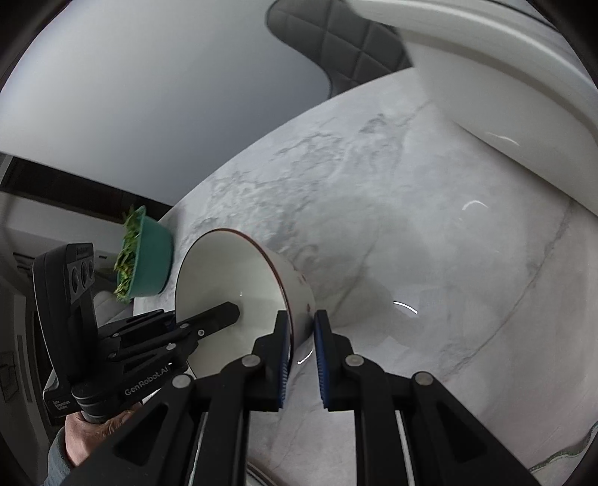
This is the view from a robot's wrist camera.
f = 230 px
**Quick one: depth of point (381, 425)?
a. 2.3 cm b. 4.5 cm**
b. 4.5 cm

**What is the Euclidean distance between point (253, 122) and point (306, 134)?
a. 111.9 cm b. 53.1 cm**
b. 53.1 cm

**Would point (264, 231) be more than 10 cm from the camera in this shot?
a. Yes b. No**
a. Yes

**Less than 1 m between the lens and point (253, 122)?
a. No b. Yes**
b. Yes

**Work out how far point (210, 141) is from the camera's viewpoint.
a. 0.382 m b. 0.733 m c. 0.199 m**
b. 0.733 m

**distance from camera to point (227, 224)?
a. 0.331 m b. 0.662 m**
a. 0.331 m

